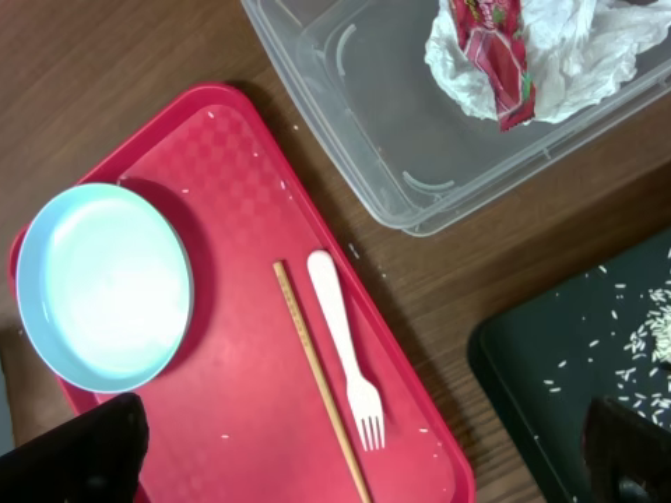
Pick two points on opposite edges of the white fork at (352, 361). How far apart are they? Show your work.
True size ~ 16.4 cm
Endpoints: (318, 250), (379, 448)
Apparent size = sqrt((379 - 318)**2 + (448 - 250)**2) = 207 px
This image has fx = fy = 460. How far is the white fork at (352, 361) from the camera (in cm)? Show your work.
Depth = focal length * true size / apparent size = 460 * 16.4 / 207 = 36.4 cm
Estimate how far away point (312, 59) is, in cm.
35.2
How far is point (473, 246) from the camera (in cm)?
34.2
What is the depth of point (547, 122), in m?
0.293
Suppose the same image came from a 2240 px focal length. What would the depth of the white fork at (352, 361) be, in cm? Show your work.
Depth = focal length * true size / apparent size = 2240 * 16.4 / 207 = 177.5 cm
